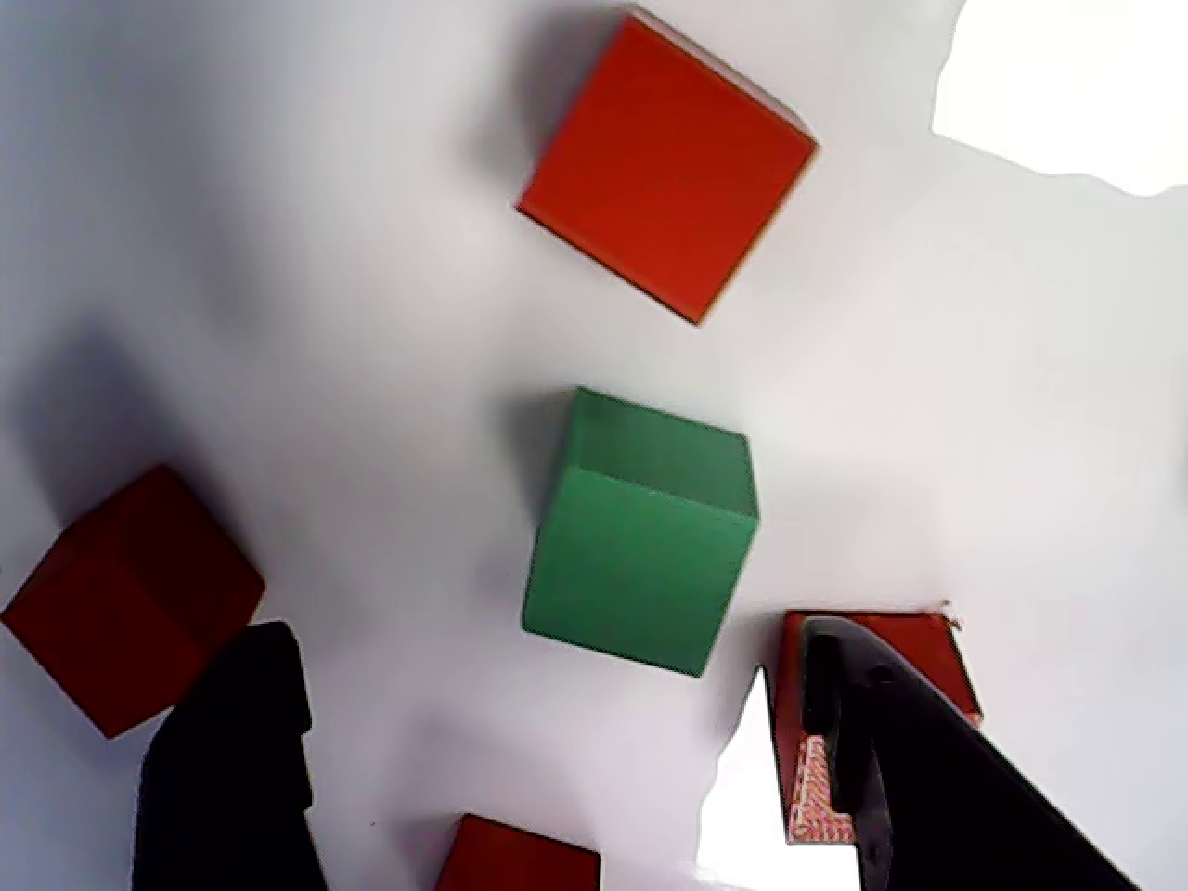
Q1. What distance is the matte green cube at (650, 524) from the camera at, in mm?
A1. Roughly 105 mm from the viewpoint.

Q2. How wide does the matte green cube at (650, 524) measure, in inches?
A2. I'd put it at 0.8 in.

